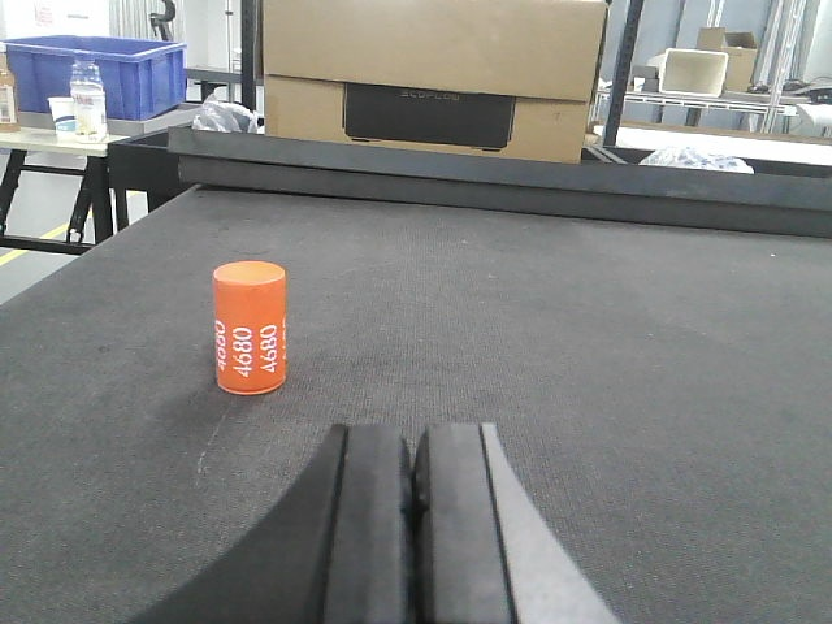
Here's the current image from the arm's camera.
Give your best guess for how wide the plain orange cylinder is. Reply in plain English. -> Around 44 millimetres across.
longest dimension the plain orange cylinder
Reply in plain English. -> 86 millimetres or so.
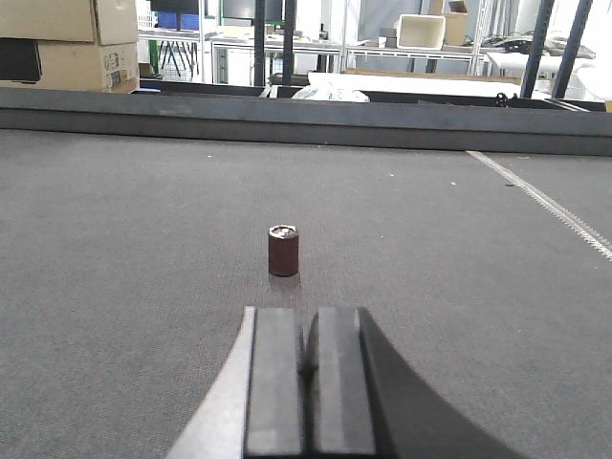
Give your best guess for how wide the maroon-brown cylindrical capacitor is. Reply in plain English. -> Around 27 millimetres across.
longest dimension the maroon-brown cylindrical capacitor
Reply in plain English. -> 49 millimetres or so.
